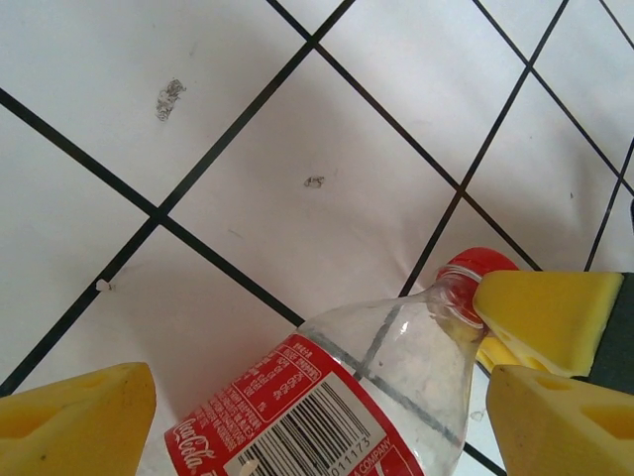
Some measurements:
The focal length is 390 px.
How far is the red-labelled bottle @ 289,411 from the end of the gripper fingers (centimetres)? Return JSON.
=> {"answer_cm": 1.0}
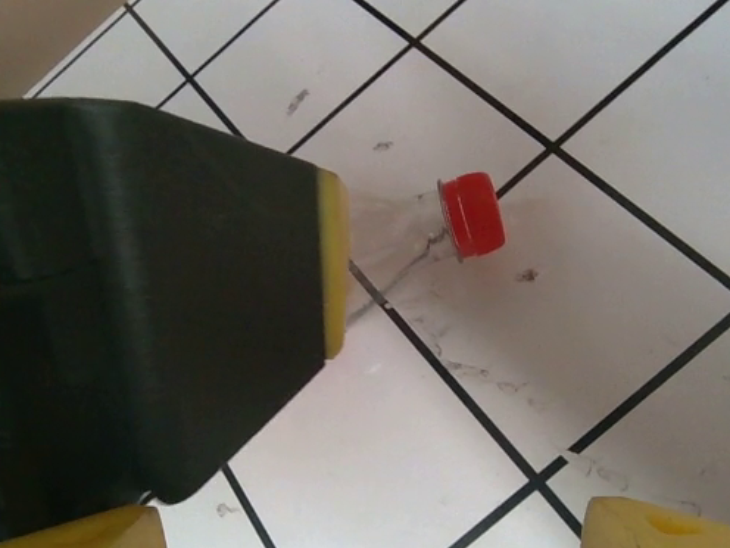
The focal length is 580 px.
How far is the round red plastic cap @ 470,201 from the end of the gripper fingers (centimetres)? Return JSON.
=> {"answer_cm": 14.2}
